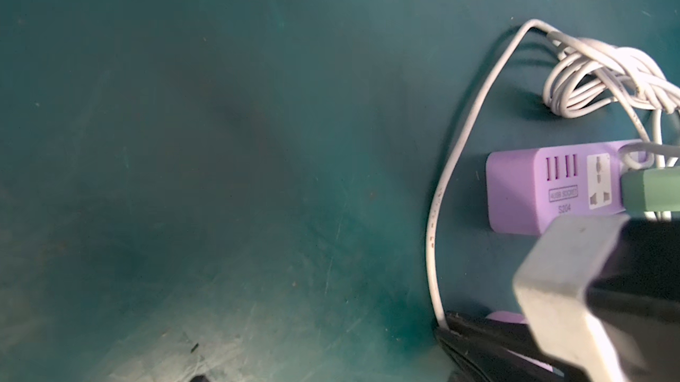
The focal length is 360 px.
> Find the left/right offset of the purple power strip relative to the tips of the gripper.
For the purple power strip: 12.4 centimeters right.
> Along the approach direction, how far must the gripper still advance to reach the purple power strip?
11.7 centimeters or so.
